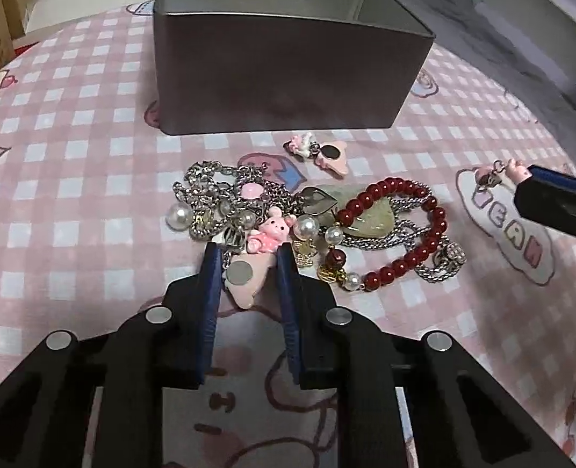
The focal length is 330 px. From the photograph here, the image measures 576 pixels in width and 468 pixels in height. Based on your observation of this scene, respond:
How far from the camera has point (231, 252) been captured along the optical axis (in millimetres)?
131

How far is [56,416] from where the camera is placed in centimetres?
4.4

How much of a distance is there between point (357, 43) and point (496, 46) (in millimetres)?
1174

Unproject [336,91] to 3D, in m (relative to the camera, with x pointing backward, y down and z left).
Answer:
(-0.156, -0.071, -0.026)

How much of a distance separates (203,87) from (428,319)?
14.4 cm

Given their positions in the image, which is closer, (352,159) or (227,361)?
(227,361)

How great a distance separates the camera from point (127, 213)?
0.129 meters

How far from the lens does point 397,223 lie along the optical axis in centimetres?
15.7

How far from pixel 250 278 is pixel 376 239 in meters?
0.061

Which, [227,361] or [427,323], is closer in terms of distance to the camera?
[227,361]

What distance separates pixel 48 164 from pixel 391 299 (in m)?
0.171

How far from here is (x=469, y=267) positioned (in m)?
0.154

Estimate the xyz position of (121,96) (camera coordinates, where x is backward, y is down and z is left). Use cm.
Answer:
(-15.9, -7.6, 9.4)

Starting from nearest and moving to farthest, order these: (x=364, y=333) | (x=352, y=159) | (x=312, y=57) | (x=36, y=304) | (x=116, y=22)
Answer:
(x=364, y=333), (x=36, y=304), (x=312, y=57), (x=352, y=159), (x=116, y=22)

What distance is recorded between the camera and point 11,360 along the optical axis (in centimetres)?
8.6

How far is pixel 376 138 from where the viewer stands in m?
0.186

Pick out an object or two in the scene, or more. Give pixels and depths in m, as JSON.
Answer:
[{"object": "pink charm", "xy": [247, 280], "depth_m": 0.126}, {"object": "bench", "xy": [33, 216], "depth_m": 0.114}, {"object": "tin box", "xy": [280, 65], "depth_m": 0.134}]

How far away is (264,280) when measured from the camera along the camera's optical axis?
0.423 feet
